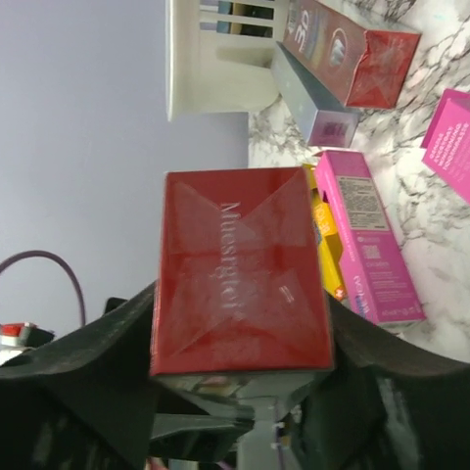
* **the yellow carton at (329,244) distance (gripper tips):** 0.21 m
* **gap fingertips the red carton at (242,317):** 0.06 m
* **forward reach from fingertips to the pink carton at (377,279):** 0.07 m
* **gripper lateral delta to the pink carton at (377,279):** right 0.10 m
